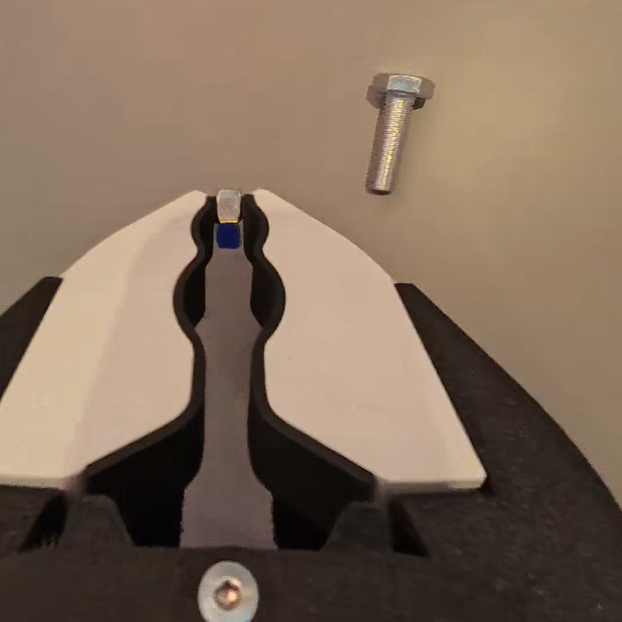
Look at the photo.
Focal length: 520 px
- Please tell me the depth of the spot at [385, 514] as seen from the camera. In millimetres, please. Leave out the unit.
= 67
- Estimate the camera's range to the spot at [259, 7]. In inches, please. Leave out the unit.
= 6.8
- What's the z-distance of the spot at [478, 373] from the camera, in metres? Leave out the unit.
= 0.086
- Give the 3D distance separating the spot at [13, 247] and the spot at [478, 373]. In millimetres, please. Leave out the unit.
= 191
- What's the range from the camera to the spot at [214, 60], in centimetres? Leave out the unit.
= 17.7
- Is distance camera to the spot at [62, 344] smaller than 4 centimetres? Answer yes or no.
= no
